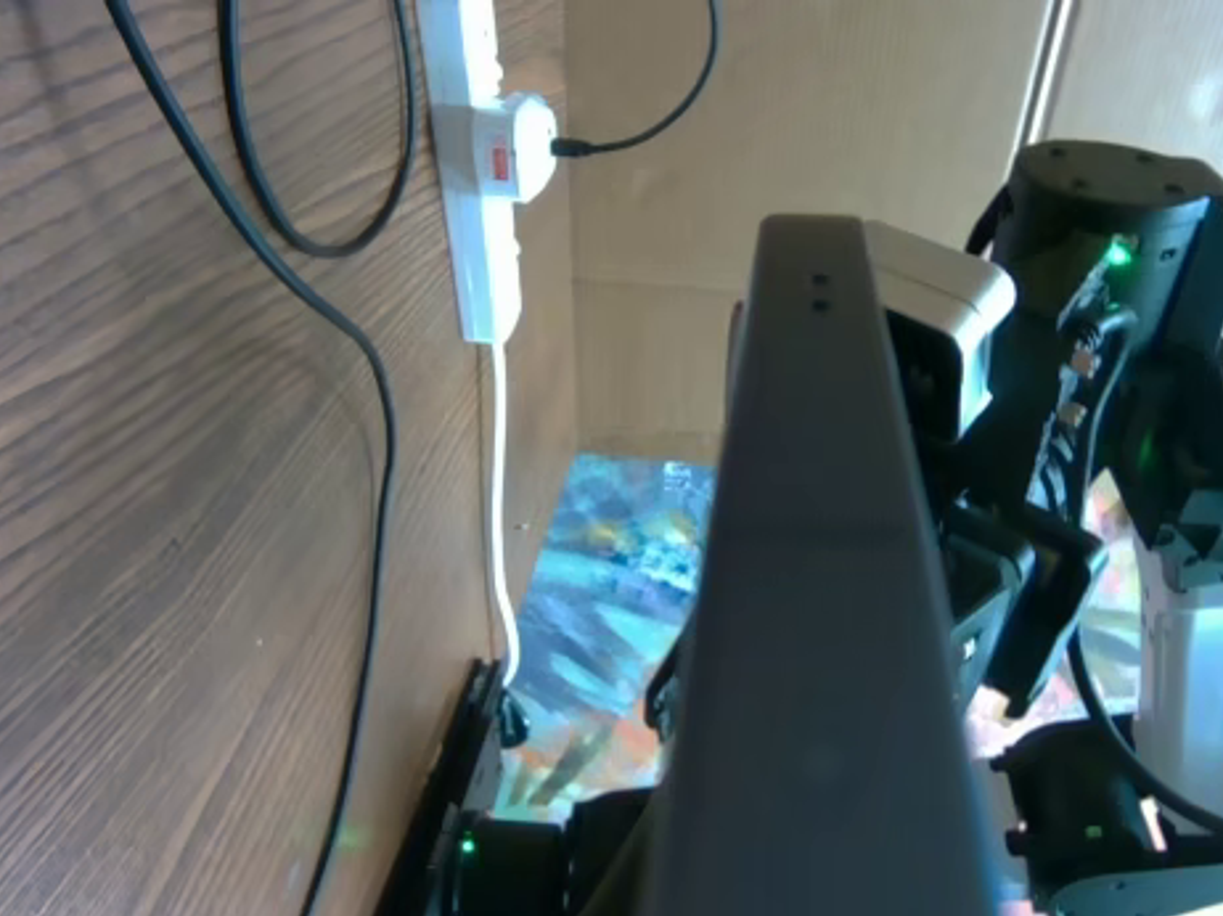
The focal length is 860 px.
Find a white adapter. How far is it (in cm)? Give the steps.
Pixel: (493, 133)
Edges: (440, 174), (553, 159)
Size in the image = sqrt((553 - 440)**2 + (174 - 159)**2) = 114 px
Actual size ~ 6.3 cm
Distance = focal length * actual size / size in the image = 860 * 6.3 / 114 = 47.5 cm
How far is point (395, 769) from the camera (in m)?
0.483
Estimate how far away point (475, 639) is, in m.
0.622
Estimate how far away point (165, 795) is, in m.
0.277
